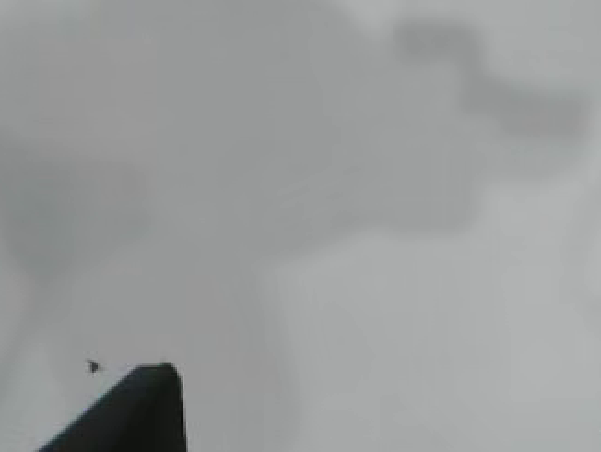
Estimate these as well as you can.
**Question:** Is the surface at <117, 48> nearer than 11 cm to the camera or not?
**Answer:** No.

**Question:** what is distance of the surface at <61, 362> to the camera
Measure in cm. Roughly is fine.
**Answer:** 28 cm.

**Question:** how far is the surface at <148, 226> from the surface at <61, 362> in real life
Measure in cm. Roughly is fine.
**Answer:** 5 cm.

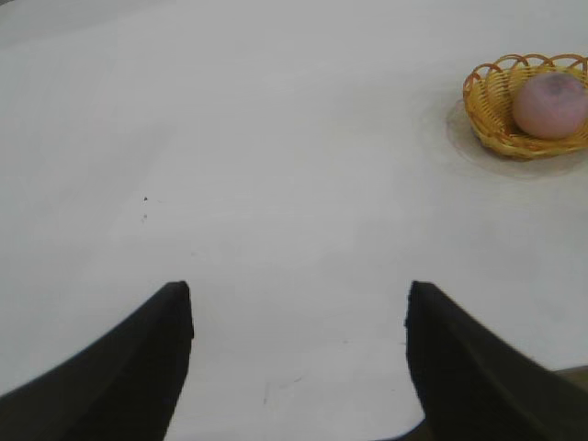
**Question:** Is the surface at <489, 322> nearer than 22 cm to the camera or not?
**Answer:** No.

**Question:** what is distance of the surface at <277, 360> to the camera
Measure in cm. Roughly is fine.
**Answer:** 35 cm.

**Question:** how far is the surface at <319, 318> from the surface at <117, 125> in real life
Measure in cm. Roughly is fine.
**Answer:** 28 cm.

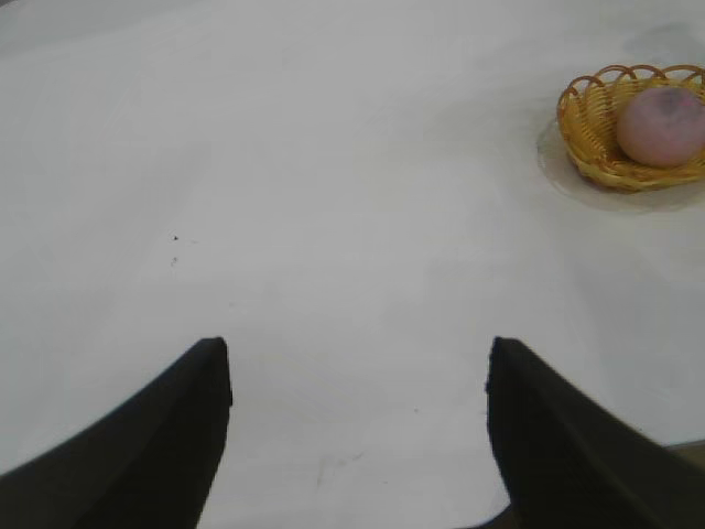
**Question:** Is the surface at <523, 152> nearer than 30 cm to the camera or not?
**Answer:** No.

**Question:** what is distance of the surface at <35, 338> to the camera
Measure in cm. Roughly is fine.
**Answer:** 38 cm.

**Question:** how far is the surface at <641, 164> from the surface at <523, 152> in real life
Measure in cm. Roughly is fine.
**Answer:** 9 cm.

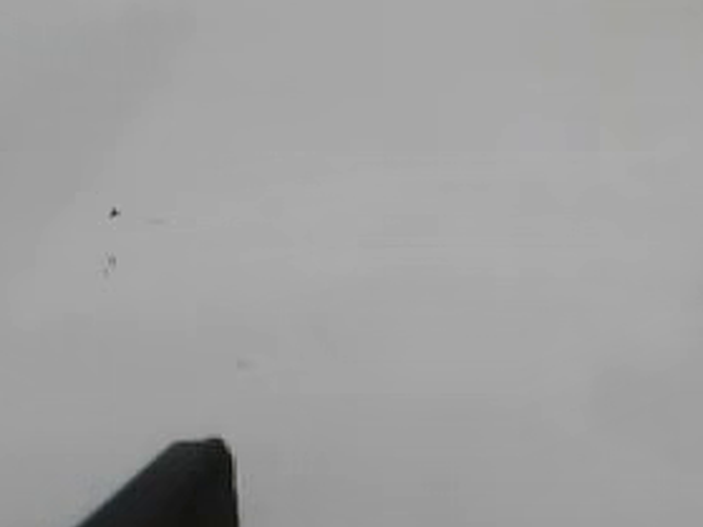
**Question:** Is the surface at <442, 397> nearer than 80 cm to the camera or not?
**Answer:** Yes.

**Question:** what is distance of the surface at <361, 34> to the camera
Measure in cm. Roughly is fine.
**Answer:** 48 cm.

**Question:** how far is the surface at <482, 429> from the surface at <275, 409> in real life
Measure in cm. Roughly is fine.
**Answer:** 6 cm.

